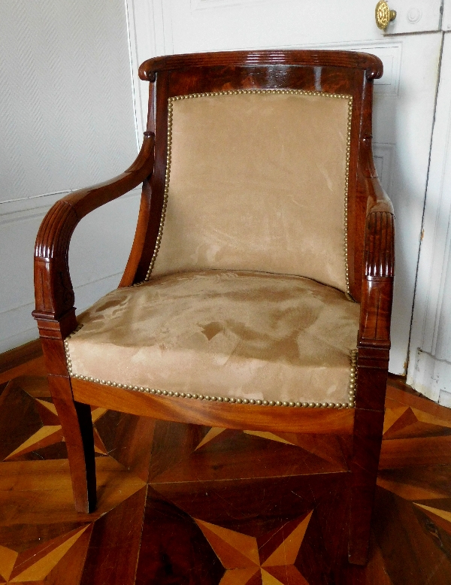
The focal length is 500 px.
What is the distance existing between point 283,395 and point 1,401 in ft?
2.96

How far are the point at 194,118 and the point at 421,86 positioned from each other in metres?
0.52

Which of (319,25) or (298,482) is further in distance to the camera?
(319,25)

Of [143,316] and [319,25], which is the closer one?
[143,316]

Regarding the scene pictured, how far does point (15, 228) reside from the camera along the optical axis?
5.02 ft

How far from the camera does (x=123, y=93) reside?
1.73 meters

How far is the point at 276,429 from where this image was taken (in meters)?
0.78

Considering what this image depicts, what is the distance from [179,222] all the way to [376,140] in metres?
0.54

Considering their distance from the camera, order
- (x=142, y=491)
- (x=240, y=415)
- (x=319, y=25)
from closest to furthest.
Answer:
(x=240, y=415), (x=142, y=491), (x=319, y=25)

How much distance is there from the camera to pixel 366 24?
1.17 meters

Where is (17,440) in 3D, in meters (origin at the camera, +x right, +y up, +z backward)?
(-0.49, -0.35, -1.18)

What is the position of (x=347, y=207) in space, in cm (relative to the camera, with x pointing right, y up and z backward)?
(25, 17, -102)

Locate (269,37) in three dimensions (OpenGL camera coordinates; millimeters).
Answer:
(115, 667, -1314)

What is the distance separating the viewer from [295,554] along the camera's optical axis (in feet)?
2.87

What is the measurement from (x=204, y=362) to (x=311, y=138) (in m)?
0.56

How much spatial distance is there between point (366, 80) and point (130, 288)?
24.9 inches

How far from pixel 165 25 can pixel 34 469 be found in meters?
1.28

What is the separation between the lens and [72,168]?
5.40 ft

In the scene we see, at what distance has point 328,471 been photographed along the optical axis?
1.06m

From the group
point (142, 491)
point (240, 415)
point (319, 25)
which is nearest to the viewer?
point (240, 415)

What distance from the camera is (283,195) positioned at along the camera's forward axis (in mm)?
1070

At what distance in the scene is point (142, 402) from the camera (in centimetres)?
82

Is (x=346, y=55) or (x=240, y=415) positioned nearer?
(x=240, y=415)
